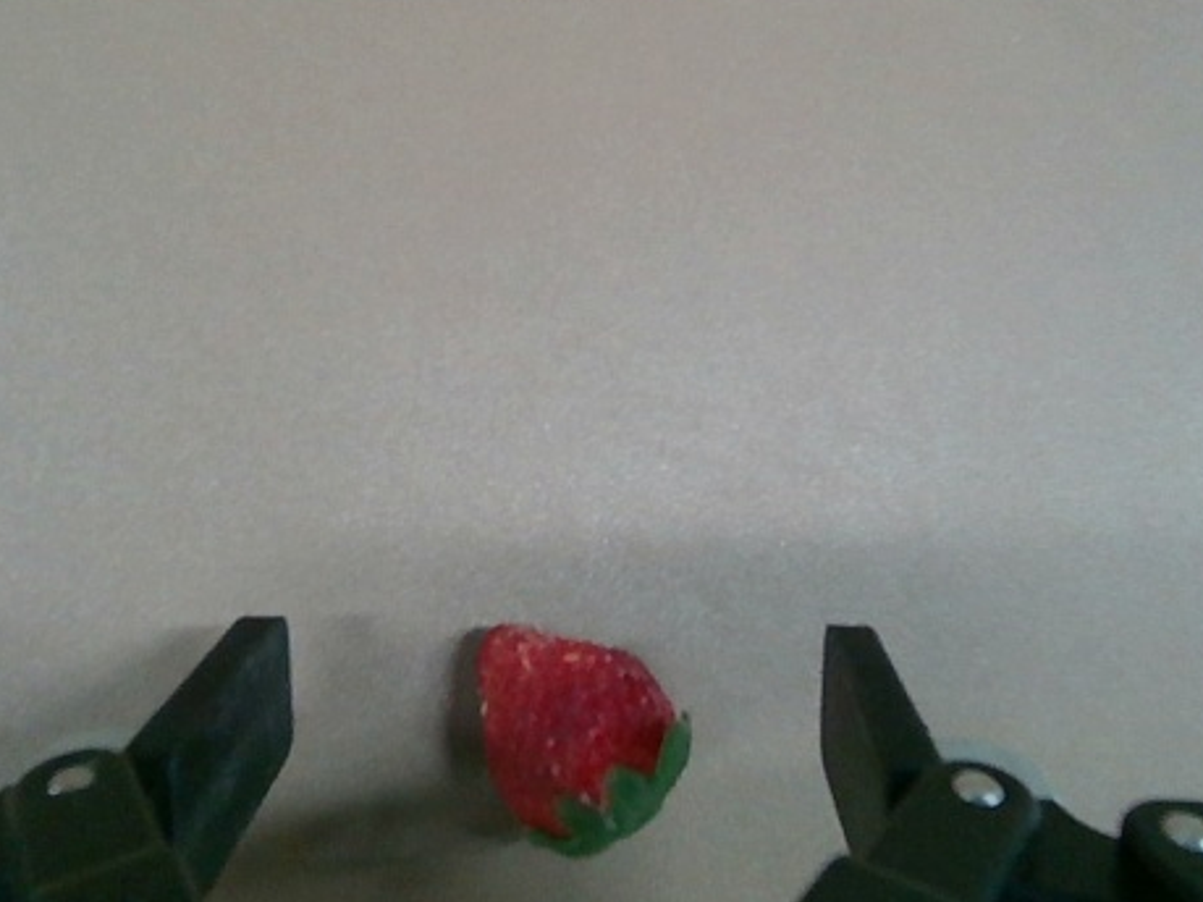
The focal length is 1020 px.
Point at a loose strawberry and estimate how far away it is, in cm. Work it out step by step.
Pixel: (577, 738)
Edge pixels: (493, 628), (641, 825)
Apparent size = √((641 - 493)² + (825 - 628)²) = 246 px
Physical size ≈ 3.8 cm
Depth = focal length × physical size / apparent size = 1020 × 3.8 / 246 = 15.8 cm
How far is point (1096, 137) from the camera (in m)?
0.247
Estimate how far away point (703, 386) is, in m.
0.195
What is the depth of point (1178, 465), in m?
0.230
